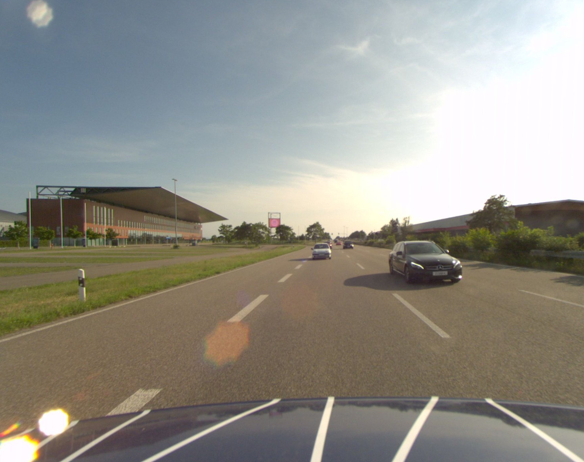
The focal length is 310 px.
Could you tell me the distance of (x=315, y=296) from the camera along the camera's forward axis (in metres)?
9.31

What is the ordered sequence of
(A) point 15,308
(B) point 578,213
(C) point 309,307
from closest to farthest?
1. (C) point 309,307
2. (A) point 15,308
3. (B) point 578,213

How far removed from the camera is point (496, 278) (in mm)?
10779

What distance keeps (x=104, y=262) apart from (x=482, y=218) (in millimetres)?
60776

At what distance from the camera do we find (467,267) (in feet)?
50.3

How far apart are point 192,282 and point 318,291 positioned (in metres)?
6.41

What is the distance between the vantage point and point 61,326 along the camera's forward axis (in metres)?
7.37

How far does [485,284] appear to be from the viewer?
970 cm

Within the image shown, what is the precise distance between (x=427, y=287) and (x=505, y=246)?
33.5 ft

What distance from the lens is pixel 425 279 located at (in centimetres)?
1153

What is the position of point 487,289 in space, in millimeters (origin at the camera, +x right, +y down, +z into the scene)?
(6150, 1815, 8815)

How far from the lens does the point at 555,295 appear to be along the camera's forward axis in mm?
7421

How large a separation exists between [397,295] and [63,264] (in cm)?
3643

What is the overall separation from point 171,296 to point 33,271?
77.4ft

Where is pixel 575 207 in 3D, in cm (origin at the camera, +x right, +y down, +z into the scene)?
(6588, -552, 6327)

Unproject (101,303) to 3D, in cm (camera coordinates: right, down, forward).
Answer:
(-532, 208, 946)

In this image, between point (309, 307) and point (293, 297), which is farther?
point (293, 297)

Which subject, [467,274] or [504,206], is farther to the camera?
[504,206]

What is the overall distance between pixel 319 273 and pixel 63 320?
402 inches

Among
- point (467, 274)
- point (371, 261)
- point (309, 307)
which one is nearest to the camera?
point (309, 307)

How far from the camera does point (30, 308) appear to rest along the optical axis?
9996mm

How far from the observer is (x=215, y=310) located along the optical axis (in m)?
8.11

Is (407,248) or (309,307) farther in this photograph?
(407,248)
